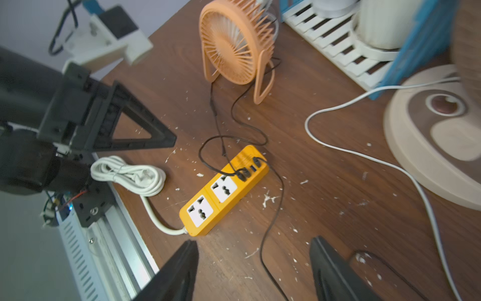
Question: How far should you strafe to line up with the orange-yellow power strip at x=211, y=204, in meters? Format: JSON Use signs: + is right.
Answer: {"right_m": -0.055}

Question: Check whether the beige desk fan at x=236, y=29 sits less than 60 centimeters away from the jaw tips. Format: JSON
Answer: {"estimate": true}

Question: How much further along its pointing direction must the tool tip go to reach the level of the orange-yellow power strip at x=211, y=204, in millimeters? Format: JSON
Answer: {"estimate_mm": 137}

